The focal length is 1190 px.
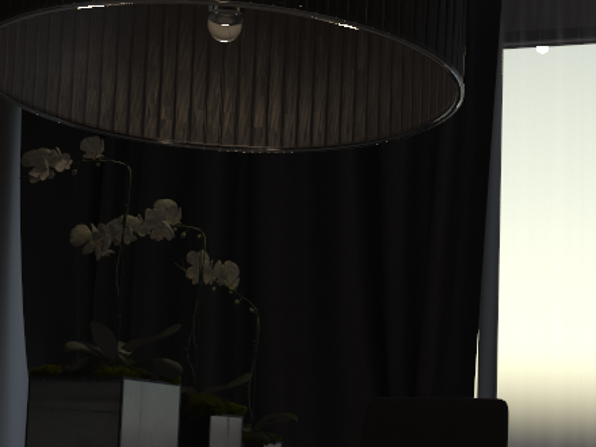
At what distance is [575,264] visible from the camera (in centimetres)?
446

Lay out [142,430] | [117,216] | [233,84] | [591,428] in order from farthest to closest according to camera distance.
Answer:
1. [117,216]
2. [591,428]
3. [233,84]
4. [142,430]

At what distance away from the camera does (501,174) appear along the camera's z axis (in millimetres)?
4631

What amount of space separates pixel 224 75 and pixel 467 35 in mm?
2785

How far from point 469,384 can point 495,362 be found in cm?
20

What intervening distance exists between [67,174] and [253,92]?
3.21 metres

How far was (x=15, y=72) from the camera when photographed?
201 centimetres

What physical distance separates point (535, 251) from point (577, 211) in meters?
0.22

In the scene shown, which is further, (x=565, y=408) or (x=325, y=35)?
(x=565, y=408)

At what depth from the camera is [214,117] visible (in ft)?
7.25

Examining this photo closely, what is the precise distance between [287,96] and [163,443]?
0.68m

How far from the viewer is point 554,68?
180 inches

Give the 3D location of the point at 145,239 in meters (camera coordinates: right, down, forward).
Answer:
(-0.60, 0.06, 4.76)

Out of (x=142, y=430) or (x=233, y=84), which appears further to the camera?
(x=233, y=84)

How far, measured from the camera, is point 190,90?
2054mm

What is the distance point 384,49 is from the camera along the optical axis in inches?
70.9

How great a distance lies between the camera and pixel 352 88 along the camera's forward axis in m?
2.00

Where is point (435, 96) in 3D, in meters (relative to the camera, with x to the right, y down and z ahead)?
(0.23, -0.21, 2.02)

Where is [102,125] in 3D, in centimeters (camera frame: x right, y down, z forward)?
(-37, -18, 230)

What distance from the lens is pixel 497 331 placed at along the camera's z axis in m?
4.52

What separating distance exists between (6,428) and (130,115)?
9.96ft

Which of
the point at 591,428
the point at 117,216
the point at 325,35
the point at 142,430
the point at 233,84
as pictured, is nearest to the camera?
the point at 142,430

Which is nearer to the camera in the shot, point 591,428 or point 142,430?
point 142,430
